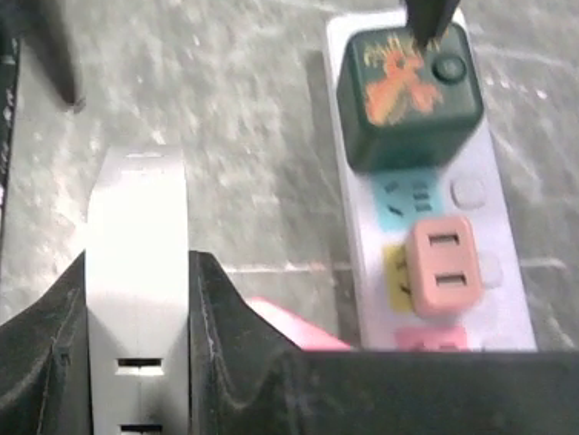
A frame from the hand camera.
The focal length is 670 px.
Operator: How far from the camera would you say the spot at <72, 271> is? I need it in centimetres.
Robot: 12.5 cm
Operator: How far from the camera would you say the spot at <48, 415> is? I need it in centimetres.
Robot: 8.2 cm
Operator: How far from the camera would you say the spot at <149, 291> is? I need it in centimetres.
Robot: 10.6 cm
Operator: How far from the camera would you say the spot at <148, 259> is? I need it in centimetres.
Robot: 10.6 cm
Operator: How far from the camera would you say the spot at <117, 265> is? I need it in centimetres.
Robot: 10.5 cm
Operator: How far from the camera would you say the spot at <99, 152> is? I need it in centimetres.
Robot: 39.9 cm
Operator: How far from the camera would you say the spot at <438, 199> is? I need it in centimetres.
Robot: 36.6 cm
